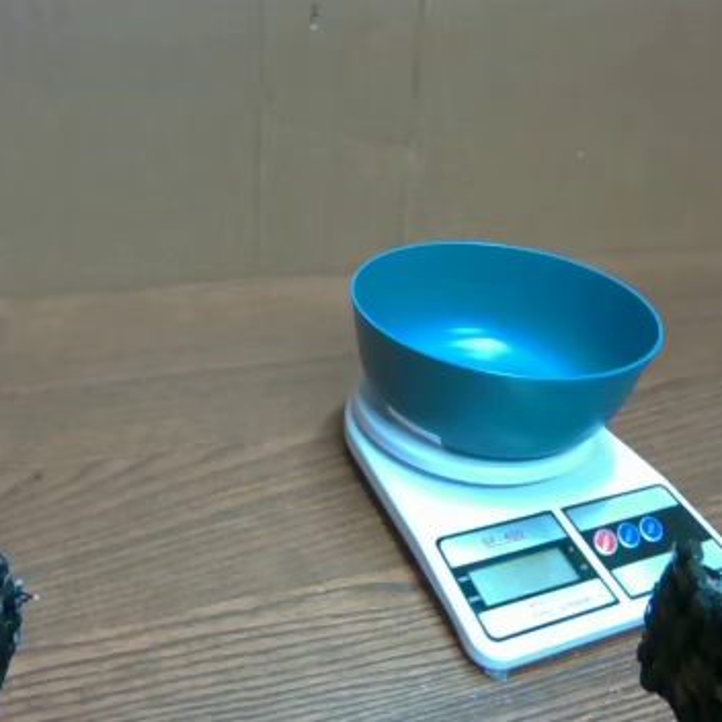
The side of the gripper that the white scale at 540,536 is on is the right.
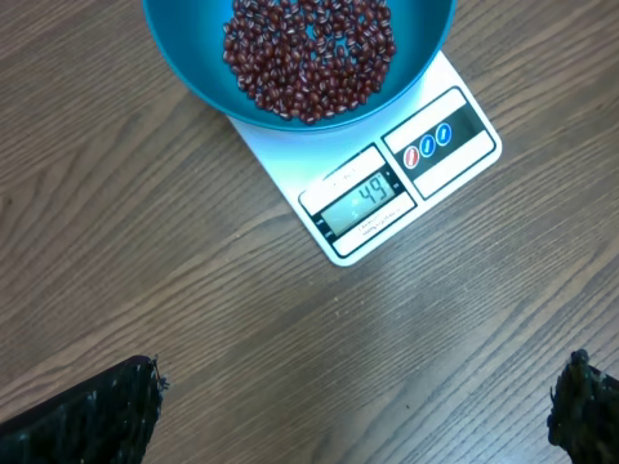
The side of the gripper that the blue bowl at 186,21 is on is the left.
